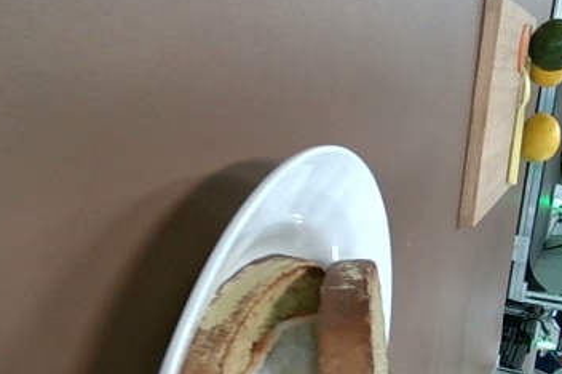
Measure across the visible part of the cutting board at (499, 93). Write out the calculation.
Physical size: about 23.2 cm
Edge pixels: (485, 213), (511, 2)
Size in pixels = sqrt((511 - 485)^2 + (213 - 2)^2) = 213 px
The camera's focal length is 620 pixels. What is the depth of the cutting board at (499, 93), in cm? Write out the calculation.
Distance = focal length * physical size / size in pixels = 620 * 23.2 / 213 = 67.5 cm
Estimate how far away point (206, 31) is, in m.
0.203
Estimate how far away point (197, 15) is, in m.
0.197
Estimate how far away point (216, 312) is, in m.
0.217
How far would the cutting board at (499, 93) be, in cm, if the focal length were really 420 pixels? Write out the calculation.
Distance = focal length * physical size / size in pixels = 420 * 23.2 / 213 = 45.7 cm
